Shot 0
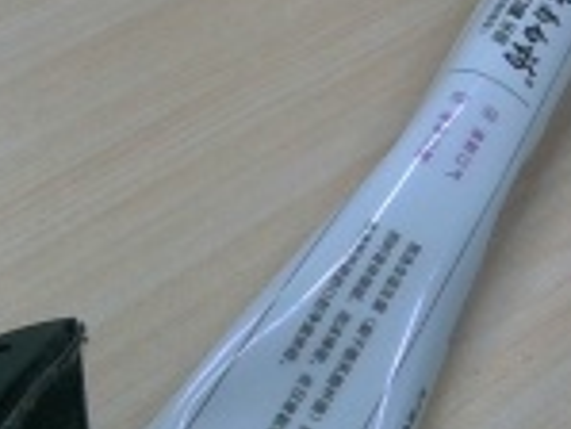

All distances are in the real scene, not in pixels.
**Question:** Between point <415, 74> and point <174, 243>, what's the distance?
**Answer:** Approx. 7.9 centimeters.

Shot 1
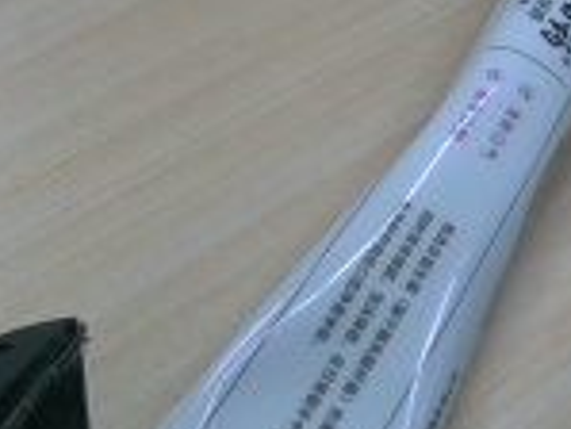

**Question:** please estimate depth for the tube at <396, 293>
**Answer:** Approx. 14.2 centimeters.

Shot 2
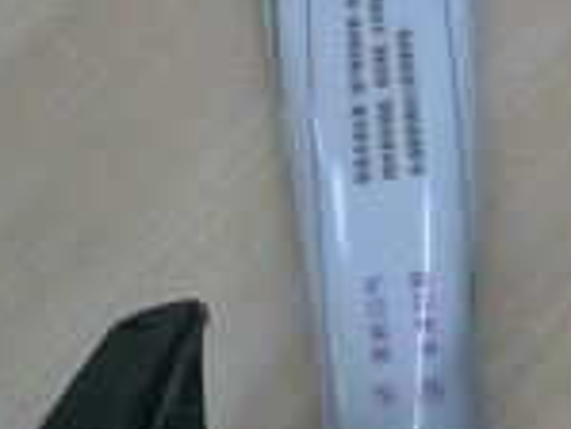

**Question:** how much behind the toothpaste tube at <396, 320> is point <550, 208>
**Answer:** Approx. 2.7 centimeters.

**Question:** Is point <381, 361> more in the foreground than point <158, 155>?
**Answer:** Yes.

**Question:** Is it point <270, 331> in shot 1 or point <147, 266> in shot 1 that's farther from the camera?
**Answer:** Point <147, 266> in shot 1.

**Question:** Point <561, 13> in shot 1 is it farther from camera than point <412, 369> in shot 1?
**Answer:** Yes.

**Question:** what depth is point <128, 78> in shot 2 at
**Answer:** Approx. 16.8 centimeters.

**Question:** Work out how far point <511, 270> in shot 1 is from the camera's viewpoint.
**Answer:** Approx. 16.8 centimeters.

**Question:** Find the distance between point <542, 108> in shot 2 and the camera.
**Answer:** Approx. 16.1 centimeters.

